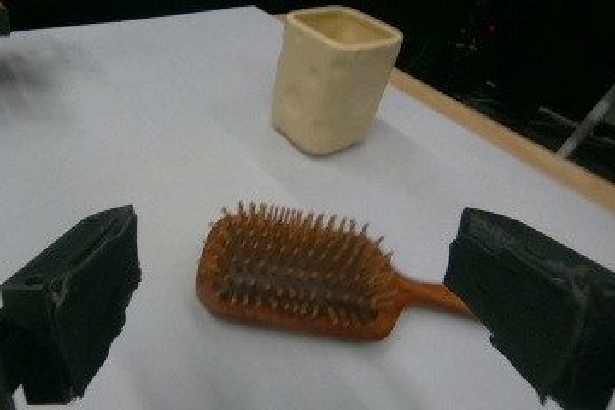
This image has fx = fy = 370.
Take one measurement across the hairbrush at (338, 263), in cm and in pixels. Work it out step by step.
True span ≈ 7.9 cm
Edges: (327, 334), (346, 219)
Span in the image = √((346 − 327)² + (334 − 219)²) = 117 px
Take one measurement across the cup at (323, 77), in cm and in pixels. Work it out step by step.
True span ≈ 9.9 cm
Edges: (279, 61), (380, 99)
Span in the image = √((380 − 279)² + (99 − 61)²) = 108 px
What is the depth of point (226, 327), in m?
0.23
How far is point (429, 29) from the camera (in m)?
1.50
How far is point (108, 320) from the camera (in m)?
0.08
